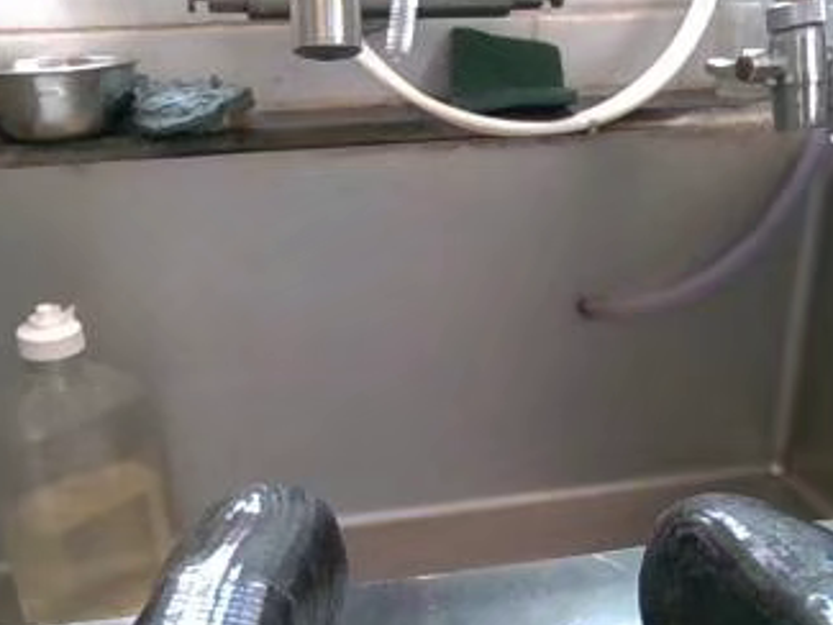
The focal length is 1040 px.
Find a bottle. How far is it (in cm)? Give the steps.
Location: (88, 526)
Edges: (7, 472), (153, 447)
Apparent size = sqrt((153 - 7)**2 + (472 - 447)**2) = 148 px
Real size ~ 6.9 cm
Distance from the camera = focal length * real size / apparent size = 1040 * 6.9 / 148 = 48.5 cm
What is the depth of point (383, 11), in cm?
49.1
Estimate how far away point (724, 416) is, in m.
0.63
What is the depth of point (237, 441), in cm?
57.1
